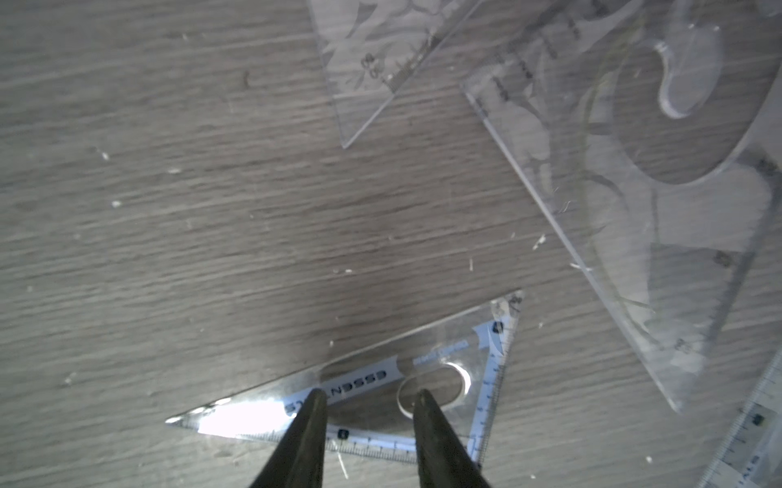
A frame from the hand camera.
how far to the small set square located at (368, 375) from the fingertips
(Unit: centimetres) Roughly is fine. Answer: approximately 1 centimeter
